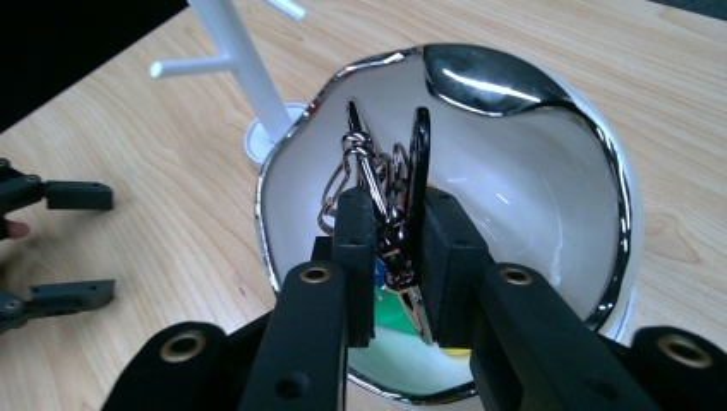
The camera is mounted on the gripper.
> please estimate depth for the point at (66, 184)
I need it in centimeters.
Approximately 26.1 cm
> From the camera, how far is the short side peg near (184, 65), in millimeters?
Approximately 175 mm
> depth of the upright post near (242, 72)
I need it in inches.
Approximately 8.3 in
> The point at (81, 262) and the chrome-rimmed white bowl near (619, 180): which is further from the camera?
The point at (81, 262)
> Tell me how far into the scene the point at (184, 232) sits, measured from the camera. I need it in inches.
Approximately 10.2 in
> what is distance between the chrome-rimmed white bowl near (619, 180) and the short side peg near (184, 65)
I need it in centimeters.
Approximately 18.2 cm
